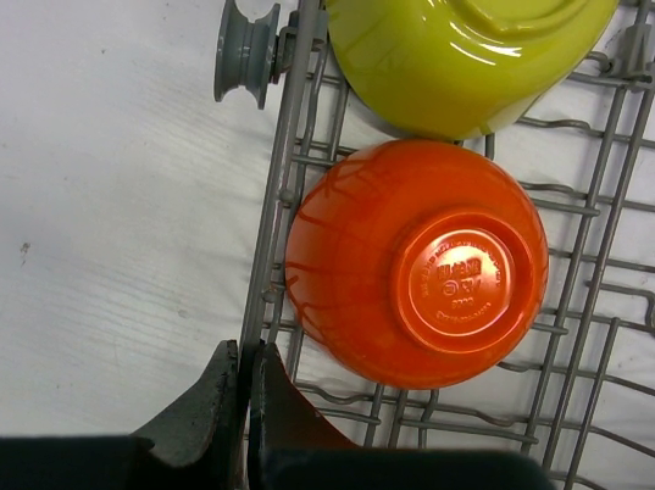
What gripper opening do I need for the orange bowl at x=416, y=255? Measure in cm. Digits only.
9
Which of the dish rack at x=565, y=402 and the lime-yellow bowl at x=445, y=67 is the camera farther from?
dish rack
What is the distance between the orange bowl at x=416, y=255 and the lime-yellow bowl at x=445, y=67, measured point to point? Measure in cm. Digits only.
7
